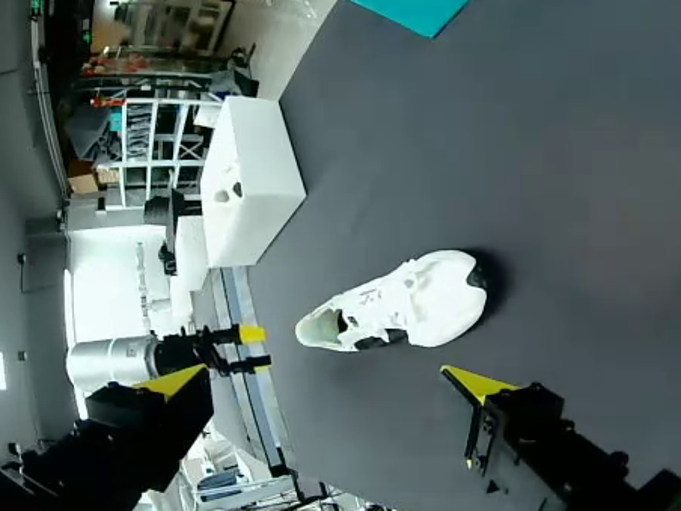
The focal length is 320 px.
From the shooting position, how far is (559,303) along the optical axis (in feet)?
0.864

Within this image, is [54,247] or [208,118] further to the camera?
[54,247]

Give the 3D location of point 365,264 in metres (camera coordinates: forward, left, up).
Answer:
(0.517, -0.041, -0.015)

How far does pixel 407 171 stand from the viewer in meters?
0.426

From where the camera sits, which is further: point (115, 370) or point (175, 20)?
point (175, 20)

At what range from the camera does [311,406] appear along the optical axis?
2.349 feet

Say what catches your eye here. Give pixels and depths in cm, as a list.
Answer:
- sneaker [403,306]: 34.8 cm

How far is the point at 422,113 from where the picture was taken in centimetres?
39.0

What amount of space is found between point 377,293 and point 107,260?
508.5 cm

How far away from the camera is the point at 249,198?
0.588m

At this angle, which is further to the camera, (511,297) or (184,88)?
(184,88)

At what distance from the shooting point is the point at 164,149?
3825 millimetres

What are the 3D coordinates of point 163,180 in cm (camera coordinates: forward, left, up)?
(426.1, 273.1, 117.7)

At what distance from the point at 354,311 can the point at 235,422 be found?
147.3cm

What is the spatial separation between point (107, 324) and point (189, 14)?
503.6cm

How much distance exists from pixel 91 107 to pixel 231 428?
3.424 metres

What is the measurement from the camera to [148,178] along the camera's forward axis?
3.850m

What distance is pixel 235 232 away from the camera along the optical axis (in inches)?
27.66
